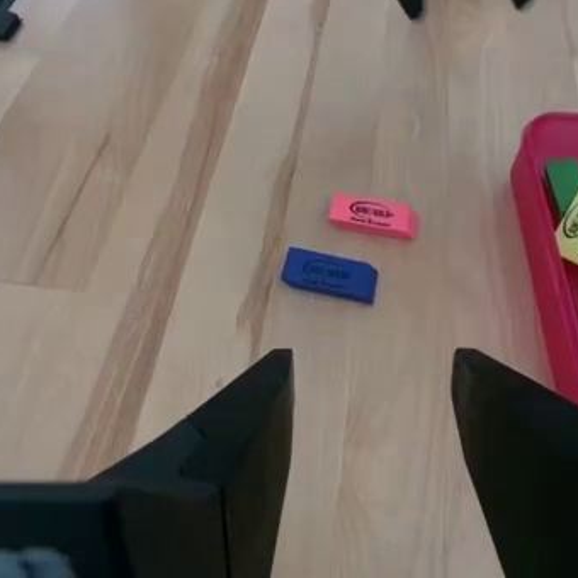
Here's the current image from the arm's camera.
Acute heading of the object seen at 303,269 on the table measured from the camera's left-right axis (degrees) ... 14
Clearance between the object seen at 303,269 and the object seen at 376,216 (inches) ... 0.9
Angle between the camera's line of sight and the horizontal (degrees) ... 59
